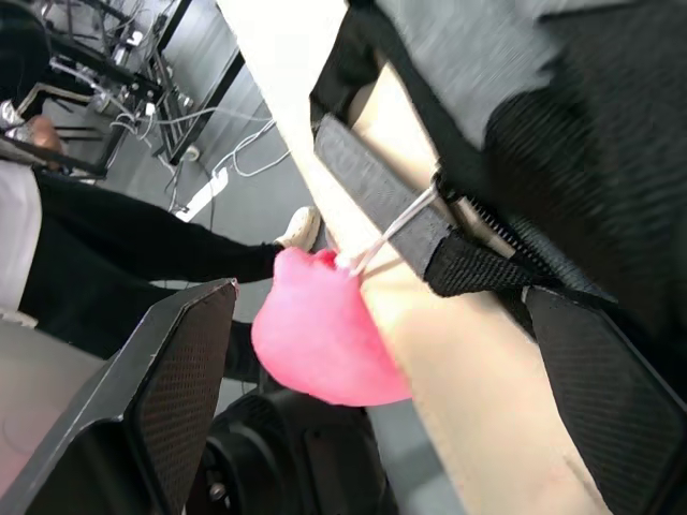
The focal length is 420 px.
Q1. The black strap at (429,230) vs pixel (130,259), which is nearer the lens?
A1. The black strap at (429,230).

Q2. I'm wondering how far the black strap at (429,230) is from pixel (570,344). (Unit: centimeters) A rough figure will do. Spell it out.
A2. Five centimetres.

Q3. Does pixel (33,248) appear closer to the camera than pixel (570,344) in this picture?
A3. No.

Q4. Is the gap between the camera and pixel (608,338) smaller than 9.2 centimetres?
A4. Yes.

